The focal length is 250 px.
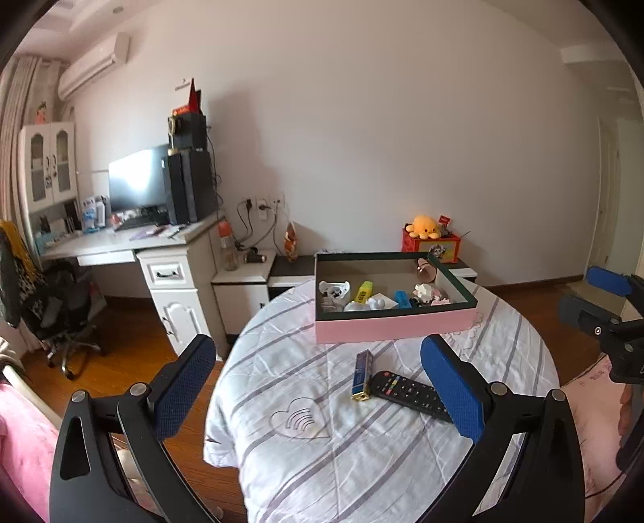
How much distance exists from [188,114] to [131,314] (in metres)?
1.585

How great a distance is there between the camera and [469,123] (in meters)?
1.219

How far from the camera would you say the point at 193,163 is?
1040 mm

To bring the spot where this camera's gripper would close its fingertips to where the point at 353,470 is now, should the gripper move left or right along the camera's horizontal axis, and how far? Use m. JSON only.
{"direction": "right", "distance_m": 0.039}

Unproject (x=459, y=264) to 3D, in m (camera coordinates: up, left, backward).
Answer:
(-0.004, -0.870, -1.329)

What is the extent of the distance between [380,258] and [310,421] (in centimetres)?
41.1

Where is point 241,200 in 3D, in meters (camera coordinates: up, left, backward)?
(0.384, 0.447, -1.413)

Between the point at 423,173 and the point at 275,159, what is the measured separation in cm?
89.8

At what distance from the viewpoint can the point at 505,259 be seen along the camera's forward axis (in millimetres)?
1584

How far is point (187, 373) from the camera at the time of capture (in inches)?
3.05

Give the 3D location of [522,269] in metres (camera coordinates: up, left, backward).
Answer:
(-0.044, -1.819, -1.625)

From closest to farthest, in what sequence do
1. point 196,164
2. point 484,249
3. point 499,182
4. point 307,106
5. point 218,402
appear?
point 218,402, point 196,164, point 307,106, point 499,182, point 484,249

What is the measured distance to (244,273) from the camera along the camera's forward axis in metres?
1.250

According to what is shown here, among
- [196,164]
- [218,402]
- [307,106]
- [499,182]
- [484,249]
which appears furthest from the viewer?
[484,249]

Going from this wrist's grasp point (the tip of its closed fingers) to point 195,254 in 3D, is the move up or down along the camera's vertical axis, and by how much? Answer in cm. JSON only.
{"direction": "up", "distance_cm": 8.0}

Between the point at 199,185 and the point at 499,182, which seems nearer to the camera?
the point at 199,185

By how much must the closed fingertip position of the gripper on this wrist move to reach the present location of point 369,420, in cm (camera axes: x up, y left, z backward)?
(-14.6, -6.3, -11.0)

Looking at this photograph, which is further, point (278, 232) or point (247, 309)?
point (278, 232)

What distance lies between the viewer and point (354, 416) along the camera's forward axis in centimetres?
24.9

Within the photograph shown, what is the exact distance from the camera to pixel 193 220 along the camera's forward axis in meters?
1.120

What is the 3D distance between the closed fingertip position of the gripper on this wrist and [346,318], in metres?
0.240

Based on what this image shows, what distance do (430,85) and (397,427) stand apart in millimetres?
1722

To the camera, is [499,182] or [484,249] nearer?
[499,182]

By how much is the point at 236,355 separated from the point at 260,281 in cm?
85.5

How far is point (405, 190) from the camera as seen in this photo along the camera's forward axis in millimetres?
1403

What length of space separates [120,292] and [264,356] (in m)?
2.116

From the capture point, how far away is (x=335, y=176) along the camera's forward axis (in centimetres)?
137.0
